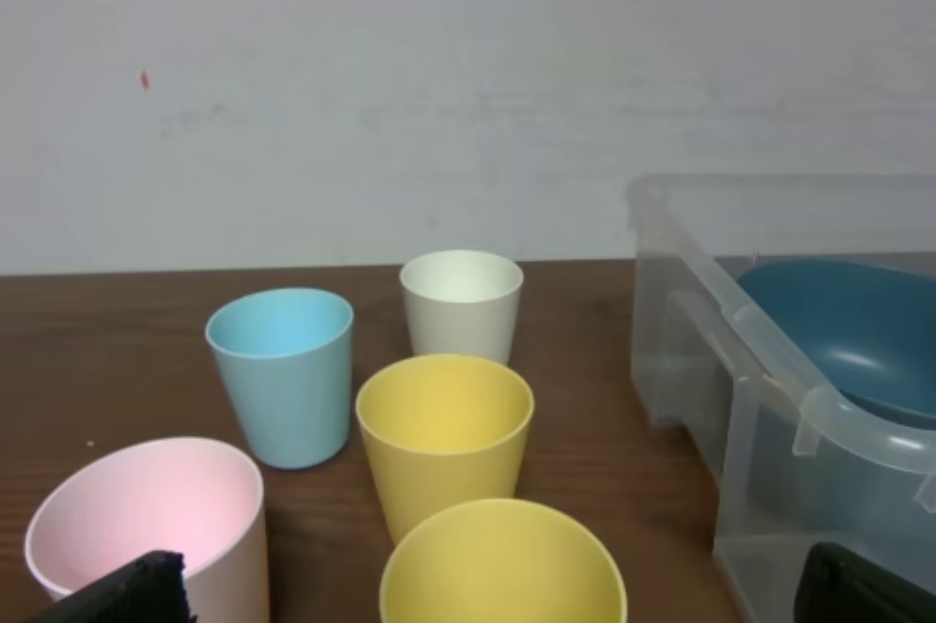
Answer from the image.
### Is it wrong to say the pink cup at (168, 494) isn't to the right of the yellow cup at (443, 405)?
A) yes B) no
B

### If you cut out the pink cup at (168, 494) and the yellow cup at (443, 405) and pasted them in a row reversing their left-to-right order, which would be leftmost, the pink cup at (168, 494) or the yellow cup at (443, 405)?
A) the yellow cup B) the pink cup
A

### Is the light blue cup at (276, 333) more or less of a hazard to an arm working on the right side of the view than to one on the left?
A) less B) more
A

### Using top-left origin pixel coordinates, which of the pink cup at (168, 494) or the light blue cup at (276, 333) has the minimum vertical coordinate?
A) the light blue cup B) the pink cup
A

